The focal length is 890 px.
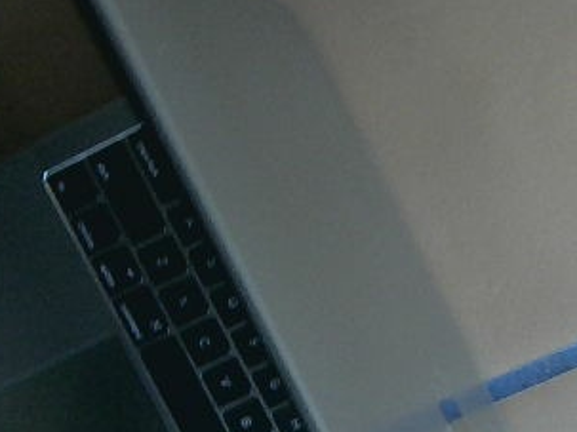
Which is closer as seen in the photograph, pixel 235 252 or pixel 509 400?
pixel 235 252

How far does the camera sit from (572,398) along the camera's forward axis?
1.172ft

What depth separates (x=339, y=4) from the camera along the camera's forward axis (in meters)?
0.359

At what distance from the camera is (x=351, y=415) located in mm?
186

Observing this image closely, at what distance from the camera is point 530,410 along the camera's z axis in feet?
1.183

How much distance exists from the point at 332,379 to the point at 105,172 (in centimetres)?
21.3

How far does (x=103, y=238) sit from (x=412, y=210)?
12.7cm

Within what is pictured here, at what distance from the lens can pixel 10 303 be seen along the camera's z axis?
1.279 ft

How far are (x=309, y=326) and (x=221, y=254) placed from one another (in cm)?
3.0

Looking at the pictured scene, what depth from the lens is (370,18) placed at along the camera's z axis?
0.357 m

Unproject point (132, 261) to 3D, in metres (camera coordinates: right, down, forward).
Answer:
(-0.063, 0.019, 0.375)

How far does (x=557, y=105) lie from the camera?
348mm

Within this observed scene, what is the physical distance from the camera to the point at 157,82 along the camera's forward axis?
166 mm

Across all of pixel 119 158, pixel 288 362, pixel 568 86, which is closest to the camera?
pixel 288 362

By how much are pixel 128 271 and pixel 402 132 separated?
126mm

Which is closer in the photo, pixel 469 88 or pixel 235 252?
pixel 235 252

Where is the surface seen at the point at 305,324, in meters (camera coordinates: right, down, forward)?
(0.004, 0.023, 0.185)

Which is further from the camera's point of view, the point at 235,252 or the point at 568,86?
the point at 568,86

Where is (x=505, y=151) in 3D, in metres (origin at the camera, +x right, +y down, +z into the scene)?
(0.088, -0.026, 0.353)

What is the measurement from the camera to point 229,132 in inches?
7.72

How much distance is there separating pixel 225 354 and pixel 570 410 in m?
0.145

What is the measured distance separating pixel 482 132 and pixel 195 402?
164 millimetres

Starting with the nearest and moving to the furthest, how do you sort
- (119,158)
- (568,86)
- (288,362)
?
1. (288,362)
2. (568,86)
3. (119,158)
